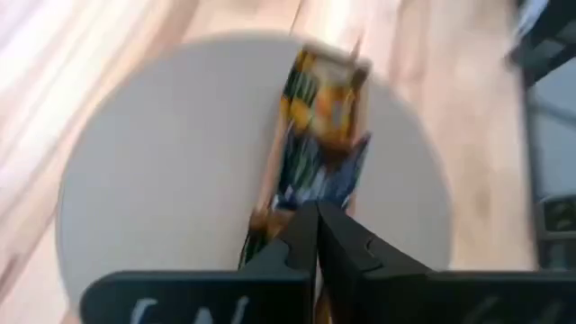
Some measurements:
Q: please estimate depth for pixel x=239, y=35
Use mm. Tell me briefly.
A: Looks like 337 mm.
Q: Which one is farther, camera-wise: pixel x=26, y=297 or pixel x=453, y=196? Answer in a sentence.
A: Pixel x=453, y=196 is the farther one.
Q: Say which is more distant from the camera: pixel x=520, y=206 or pixel x=256, y=169. Answer in a sentence.
A: It's pixel x=520, y=206.
Q: need distance pixel x=256, y=169 to pixel x=502, y=87
Use mm. Tell me briefly.
A: ~367 mm
Q: Which lies at a shorter distance from the camera: pixel x=16, y=219 or pixel x=502, y=87? Tell me briefly.
A: Closer: pixel x=16, y=219
Q: Tell me how far it is between pixel x=26, y=297 and pixel x=16, y=219. Use mm. Tell me briefly.
A: Roughly 61 mm.
Q: Give me the direct distance from pixel x=453, y=196 to pixel x=520, y=206. Use mm. Answer in a sentence.
A: I get 90 mm.
